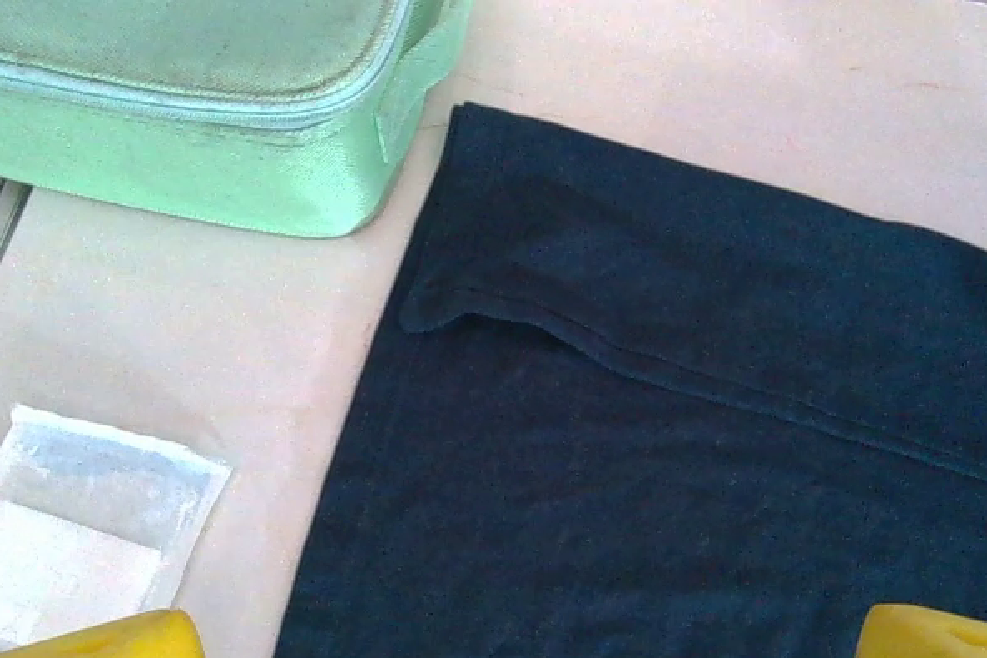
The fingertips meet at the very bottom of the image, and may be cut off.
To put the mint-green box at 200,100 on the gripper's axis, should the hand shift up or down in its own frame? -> Up
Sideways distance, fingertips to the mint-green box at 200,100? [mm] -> Left 120 mm
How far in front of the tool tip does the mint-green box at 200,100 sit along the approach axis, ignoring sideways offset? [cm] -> About 19.3 cm
